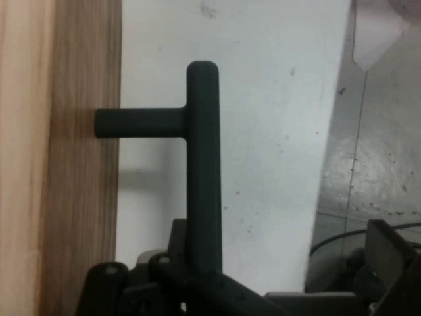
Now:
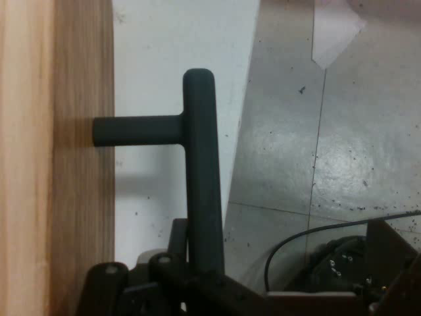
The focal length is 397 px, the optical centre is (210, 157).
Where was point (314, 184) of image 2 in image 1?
[352, 186]
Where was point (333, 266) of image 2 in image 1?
[373, 270]
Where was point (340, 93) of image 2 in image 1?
[381, 95]
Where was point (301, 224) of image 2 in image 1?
[338, 226]
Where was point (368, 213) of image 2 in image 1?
[407, 218]
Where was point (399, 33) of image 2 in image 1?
out of view
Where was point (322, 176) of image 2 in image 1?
[360, 179]
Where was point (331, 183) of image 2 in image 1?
[369, 186]
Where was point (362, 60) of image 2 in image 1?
[403, 62]
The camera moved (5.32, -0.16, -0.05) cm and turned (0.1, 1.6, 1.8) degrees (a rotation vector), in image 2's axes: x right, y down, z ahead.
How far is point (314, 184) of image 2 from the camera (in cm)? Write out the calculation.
Same point in image 1: (352, 186)
Lens distortion: small
Corrected for the turn = (352, 186) rotated by (-0.1, -1.6, -1.8) degrees = (340, 182)
Parallax in x = 340 - 314 = 26 px
Pixels from centre = 340 - 210 = 130 px
Depth = (focal length * move right - pixels from centre * move ahead) / parallax = (397 * 5.32 - 130 * (-0.05)) / 26 = (2112.04 - (-6.5)) / 26 = 2118.54 / 26 = 81.5 cm
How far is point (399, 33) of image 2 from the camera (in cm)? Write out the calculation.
Same point in image 1: out of view, so can't triangulate
Depth by eye: about 88.8 cm
